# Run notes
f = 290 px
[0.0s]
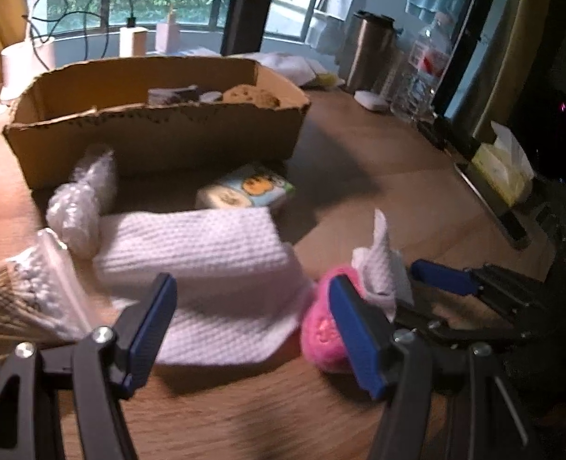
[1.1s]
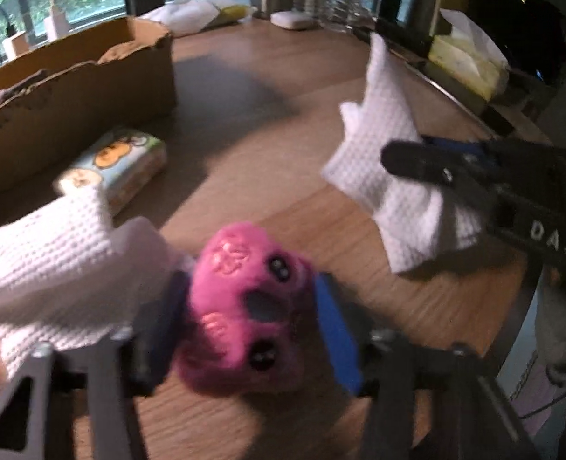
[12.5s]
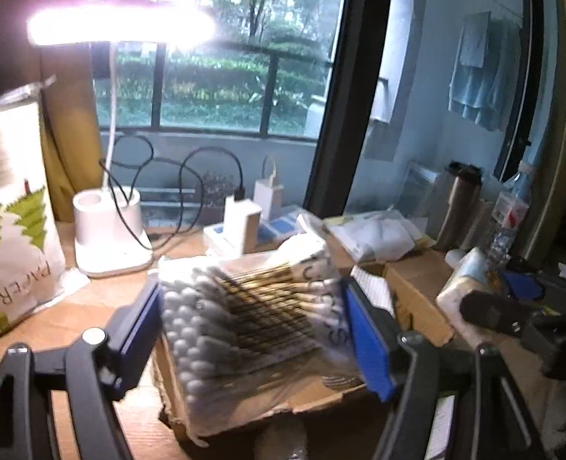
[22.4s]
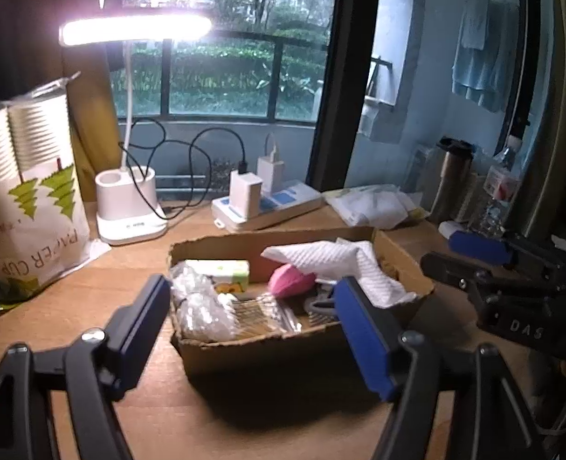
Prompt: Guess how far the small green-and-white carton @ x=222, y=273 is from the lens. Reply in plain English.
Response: 27.6 cm, roughly.

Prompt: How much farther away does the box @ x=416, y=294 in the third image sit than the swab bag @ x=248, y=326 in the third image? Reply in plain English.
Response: It's 19.5 cm farther away.

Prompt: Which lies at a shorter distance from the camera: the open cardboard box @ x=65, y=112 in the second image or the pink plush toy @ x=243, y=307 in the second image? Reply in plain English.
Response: The nearer one is the pink plush toy.

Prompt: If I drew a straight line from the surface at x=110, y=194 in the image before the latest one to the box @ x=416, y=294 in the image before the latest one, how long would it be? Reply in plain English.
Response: It comes to 38.9 cm.

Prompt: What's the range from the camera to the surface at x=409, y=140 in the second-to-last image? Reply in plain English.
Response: Its depth is about 219.9 cm.

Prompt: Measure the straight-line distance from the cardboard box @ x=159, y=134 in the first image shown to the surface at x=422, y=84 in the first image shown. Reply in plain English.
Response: Around 45.2 cm, point to point.

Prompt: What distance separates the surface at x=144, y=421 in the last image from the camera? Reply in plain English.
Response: Roughly 17.7 cm from the viewpoint.

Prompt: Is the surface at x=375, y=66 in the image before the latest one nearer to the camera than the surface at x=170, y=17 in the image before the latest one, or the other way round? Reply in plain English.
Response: It looks like the surface at x=170, y=17 in the image before the latest one is nearer.

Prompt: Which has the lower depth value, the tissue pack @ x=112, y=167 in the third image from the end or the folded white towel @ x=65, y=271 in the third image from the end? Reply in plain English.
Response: The folded white towel sits closer.

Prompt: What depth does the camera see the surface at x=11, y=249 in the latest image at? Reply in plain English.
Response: It's about 19.0 cm away.

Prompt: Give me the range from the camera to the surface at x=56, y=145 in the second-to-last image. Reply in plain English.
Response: That's 27.5 cm.

